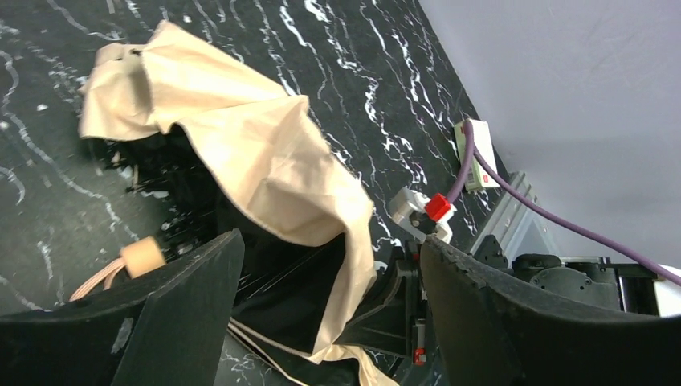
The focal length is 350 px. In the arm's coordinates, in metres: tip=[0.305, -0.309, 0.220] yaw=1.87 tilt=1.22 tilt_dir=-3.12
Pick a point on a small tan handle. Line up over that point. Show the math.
Small tan handle: at (143, 257)
Going straight down, the gripper lands at: (195, 261)
Error right in the image ≈ -0.047 m
Error up in the image ≈ -0.001 m
Image right, in the arm's axes = (cos(yaw), sin(yaw)) = (cos(1.87), sin(1.87)) = (-0.295, 0.956)
Image up, in the arm's axes = (-sin(yaw), cos(yaw)) = (-0.956, -0.295)
Move = error right × image right + error up × image up = -0.047 × (-0.295, 0.956) + (-0.001) × (-0.956, -0.295) = (0.015, -0.045) m
New position = tip + move = (0.305, -0.309) + (0.015, -0.045) = (0.320, -0.354) m
Length of the move = √(0.015² + (-0.045)²) = 0.047 m
Lined up before moving (within 0.02 m)? 0.047 ≥ 0.02, so no
